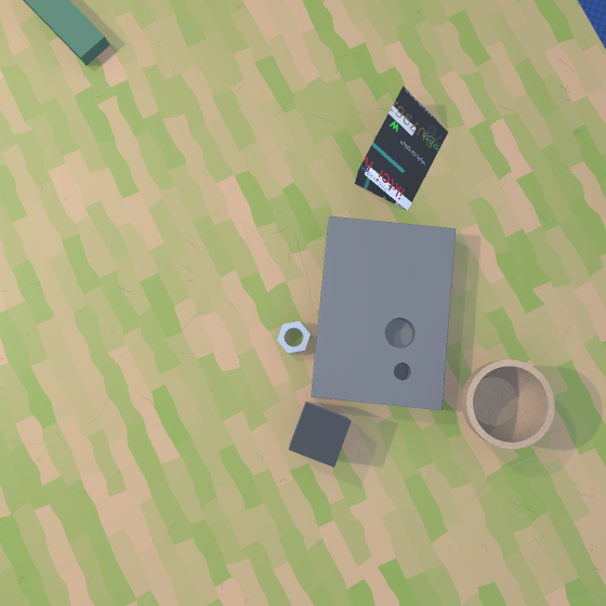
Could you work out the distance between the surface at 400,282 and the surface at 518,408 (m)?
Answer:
0.11 metres
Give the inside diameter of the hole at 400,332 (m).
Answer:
0.02 metres
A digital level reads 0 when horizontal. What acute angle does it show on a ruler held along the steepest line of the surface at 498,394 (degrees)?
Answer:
0°
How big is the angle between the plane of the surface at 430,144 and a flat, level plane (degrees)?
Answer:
36°
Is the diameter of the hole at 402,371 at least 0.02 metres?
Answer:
no
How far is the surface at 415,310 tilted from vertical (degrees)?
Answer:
90°
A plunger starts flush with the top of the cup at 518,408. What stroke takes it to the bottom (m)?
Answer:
0.03 metres
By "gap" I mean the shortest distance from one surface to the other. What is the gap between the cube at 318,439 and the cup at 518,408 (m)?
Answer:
0.07 metres
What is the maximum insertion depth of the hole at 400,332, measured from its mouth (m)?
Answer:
0.01 metres
